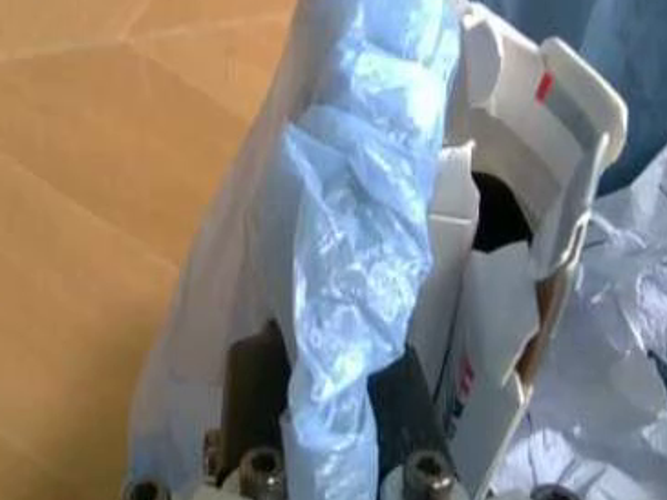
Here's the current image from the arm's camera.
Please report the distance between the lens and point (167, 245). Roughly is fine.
It's about 45 centimeters away.
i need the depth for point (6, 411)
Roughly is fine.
It's roughly 36 centimeters from the lens.
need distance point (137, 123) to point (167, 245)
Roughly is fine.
Close to 9 centimeters.
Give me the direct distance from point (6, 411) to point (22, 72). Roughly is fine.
Around 23 centimeters, point to point.
